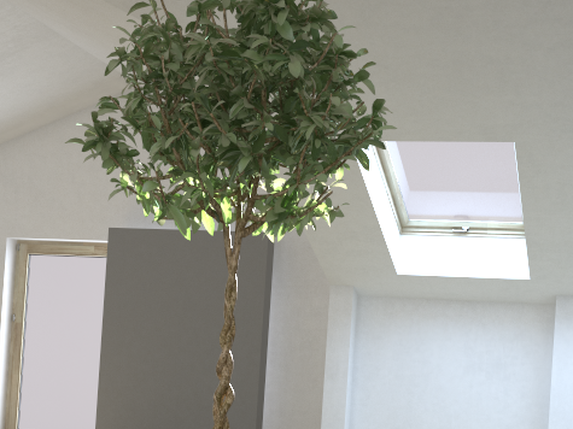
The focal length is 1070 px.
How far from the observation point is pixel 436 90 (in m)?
6.38

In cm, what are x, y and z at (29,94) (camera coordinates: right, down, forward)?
(-238, -109, 1034)

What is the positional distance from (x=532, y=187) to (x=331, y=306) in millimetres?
2388

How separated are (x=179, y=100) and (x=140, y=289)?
759 cm

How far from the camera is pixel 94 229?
10779 millimetres

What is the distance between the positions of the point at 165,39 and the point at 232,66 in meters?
0.23

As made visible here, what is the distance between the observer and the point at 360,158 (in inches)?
113

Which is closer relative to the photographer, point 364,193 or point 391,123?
point 391,123

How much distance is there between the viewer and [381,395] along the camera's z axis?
8.80 m

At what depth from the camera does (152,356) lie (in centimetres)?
1005

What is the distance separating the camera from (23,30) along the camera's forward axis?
9.17 m

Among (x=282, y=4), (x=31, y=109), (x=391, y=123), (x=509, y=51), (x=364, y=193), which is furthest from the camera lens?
(x=31, y=109)

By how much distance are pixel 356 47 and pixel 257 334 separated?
13.7 feet

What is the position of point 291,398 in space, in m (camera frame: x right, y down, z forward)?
(0.04, 1.71, 9.90)

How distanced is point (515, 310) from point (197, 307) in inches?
119

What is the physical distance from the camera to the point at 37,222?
10979mm

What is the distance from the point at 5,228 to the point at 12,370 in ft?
4.76

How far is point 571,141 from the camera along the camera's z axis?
21.6 ft

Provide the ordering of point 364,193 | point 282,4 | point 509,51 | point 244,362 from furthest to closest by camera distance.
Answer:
point 244,362 → point 364,193 → point 509,51 → point 282,4

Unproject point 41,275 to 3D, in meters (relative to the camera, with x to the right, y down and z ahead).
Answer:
(-2.50, 0.63, 11.12)

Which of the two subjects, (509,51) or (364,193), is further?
(364,193)

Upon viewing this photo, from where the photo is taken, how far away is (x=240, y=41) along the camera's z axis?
2.82 metres

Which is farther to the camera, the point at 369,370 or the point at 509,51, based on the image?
the point at 369,370
